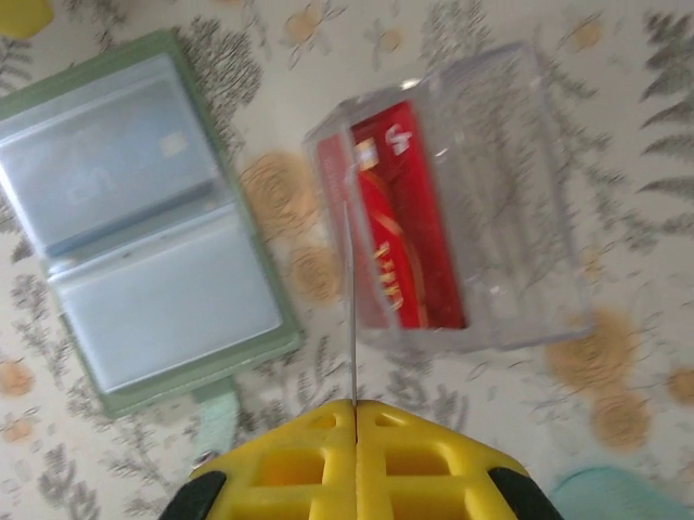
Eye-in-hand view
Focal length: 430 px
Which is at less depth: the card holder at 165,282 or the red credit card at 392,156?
red credit card
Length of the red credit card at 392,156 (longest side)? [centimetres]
8.7
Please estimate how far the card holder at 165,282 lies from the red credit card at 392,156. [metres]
0.120
